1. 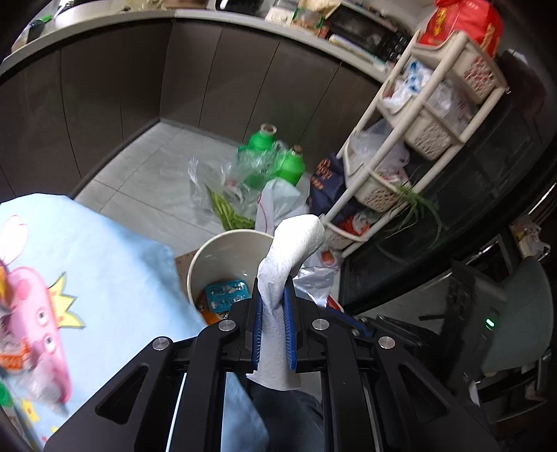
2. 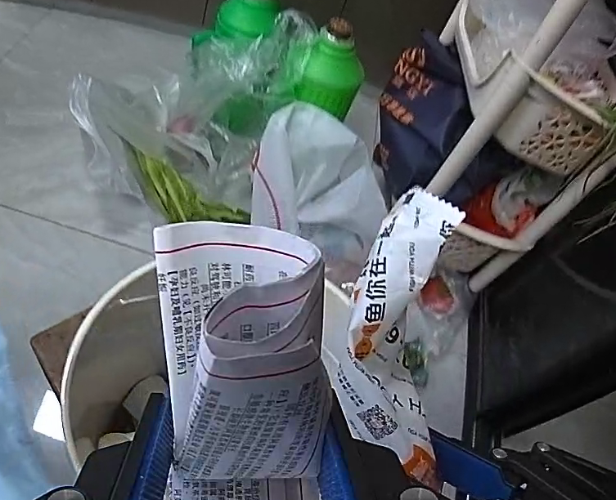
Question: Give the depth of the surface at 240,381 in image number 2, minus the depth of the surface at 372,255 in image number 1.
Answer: -73.5 centimeters

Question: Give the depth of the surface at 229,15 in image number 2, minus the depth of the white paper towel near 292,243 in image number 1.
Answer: 64.5 centimeters

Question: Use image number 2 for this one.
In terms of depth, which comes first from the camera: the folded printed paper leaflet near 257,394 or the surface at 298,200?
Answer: The folded printed paper leaflet near 257,394

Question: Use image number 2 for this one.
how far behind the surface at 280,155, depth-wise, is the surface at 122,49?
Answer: 35.0 centimeters

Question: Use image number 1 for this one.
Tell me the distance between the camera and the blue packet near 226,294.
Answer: 47.4 centimeters

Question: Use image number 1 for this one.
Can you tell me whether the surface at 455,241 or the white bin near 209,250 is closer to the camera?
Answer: The white bin near 209,250

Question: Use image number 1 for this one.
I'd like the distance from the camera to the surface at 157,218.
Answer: 81.2 centimeters

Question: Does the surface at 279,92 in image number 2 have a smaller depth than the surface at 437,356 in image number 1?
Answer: No

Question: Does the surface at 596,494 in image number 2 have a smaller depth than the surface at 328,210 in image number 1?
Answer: Yes

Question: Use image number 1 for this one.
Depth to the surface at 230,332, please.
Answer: 7.5 centimeters

